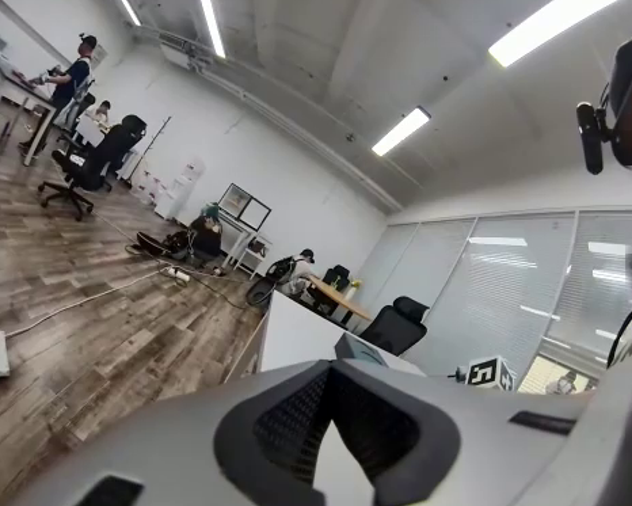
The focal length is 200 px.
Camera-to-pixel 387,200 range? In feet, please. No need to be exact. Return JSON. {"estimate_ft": 12}
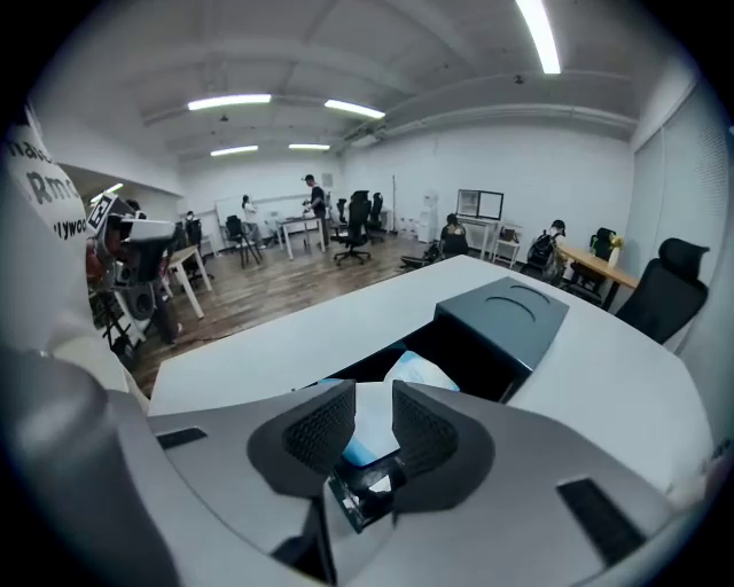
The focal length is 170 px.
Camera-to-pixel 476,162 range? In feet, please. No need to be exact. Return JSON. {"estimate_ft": 8}
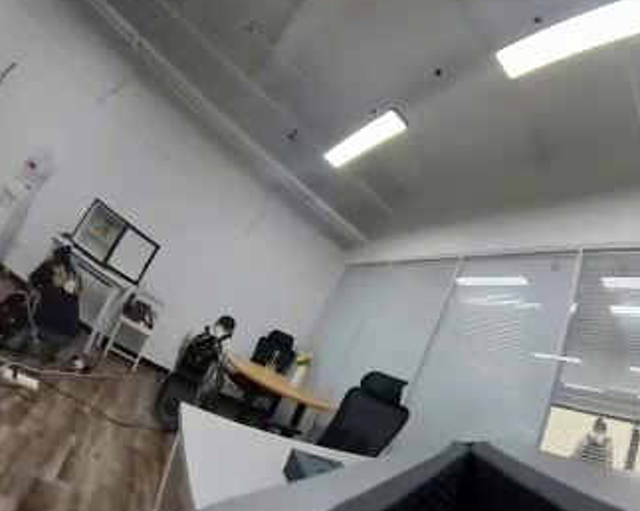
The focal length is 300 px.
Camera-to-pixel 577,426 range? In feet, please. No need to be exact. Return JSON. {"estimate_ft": 3}
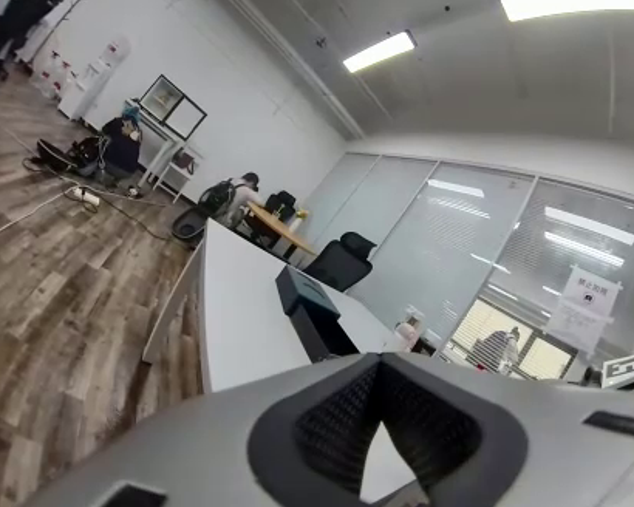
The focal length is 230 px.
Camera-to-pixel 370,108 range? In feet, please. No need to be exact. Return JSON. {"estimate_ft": 13}
